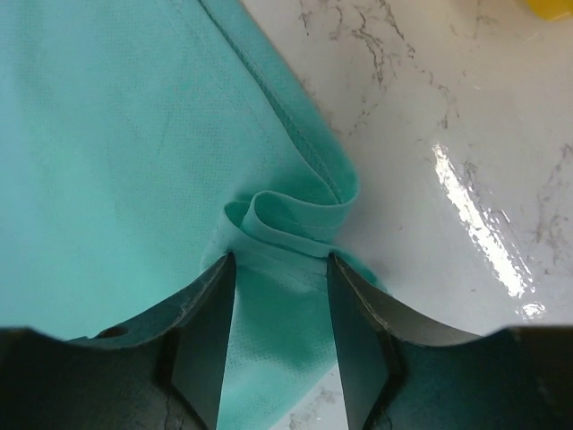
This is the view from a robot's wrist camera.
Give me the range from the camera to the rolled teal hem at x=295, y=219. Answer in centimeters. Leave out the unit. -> 14.6
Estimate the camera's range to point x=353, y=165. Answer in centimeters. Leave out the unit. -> 14.0
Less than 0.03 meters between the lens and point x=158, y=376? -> no
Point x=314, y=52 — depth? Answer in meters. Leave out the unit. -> 0.134
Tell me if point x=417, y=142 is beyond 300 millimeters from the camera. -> no
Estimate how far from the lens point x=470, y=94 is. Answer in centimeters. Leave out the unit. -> 12.4
